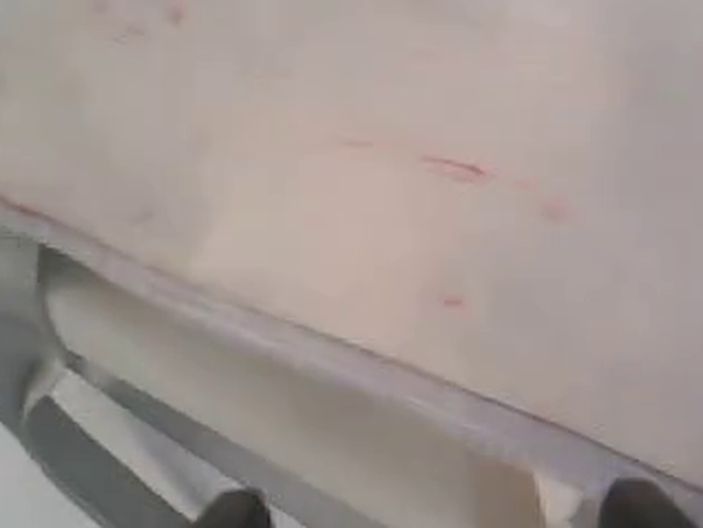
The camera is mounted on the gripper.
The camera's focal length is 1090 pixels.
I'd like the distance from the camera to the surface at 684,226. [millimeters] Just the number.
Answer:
188
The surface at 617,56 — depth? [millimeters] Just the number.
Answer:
196
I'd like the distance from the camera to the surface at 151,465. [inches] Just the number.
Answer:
13.3
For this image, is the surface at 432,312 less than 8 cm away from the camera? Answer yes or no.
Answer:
no
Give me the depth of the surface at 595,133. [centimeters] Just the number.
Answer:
19.5
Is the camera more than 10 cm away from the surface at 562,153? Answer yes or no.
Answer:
yes
